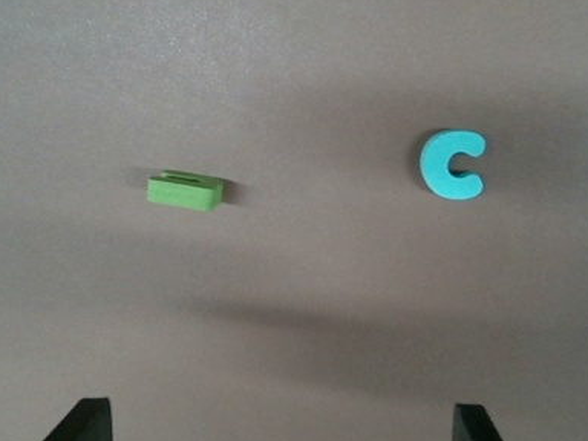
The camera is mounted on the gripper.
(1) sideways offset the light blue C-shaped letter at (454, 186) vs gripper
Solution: 0.058 meters right
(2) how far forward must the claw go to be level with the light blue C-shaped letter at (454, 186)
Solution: 0.054 meters
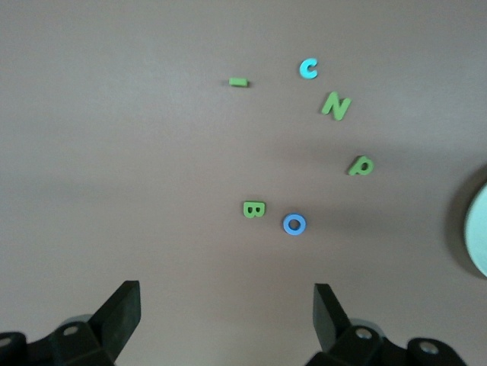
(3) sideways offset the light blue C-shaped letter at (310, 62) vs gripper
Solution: 0.096 meters right
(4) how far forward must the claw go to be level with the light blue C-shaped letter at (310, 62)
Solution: 0.248 meters
